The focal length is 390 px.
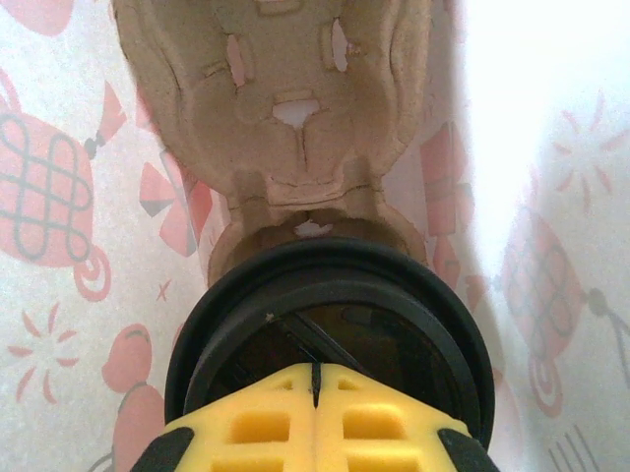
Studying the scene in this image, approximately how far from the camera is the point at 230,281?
108 mm

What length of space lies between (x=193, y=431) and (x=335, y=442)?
0.91 inches

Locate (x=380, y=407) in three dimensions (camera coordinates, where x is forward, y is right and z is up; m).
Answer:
(0.070, 0.012, -0.031)

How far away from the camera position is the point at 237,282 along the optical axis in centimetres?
10.8

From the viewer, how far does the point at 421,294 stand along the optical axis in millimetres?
108

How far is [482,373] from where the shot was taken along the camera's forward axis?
0.352ft

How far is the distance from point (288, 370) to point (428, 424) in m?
0.03

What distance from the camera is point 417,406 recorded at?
0.229ft

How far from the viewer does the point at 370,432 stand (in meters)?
0.07

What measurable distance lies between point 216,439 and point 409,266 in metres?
0.07

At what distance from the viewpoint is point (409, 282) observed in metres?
0.11

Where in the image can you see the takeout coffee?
[335,270]

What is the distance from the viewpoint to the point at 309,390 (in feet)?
0.25

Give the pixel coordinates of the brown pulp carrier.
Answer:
[276, 88]

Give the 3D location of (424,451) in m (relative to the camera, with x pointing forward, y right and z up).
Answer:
(0.057, 0.016, -0.031)

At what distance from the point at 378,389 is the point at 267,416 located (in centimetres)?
2.2
